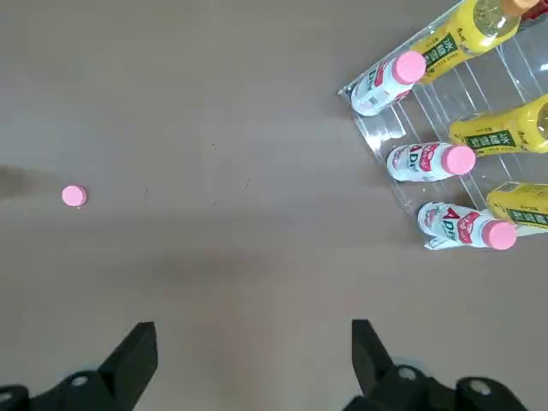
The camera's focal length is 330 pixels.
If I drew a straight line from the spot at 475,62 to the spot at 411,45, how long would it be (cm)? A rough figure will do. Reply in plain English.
I get 14 cm.
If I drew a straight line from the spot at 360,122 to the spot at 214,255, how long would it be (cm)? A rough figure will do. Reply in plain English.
I get 37 cm.
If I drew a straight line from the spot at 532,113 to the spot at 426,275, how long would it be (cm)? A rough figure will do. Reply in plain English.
I get 37 cm.
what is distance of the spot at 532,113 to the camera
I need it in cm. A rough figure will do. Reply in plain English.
Close to 37 cm.
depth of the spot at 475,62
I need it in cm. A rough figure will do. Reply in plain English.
It's 57 cm away.
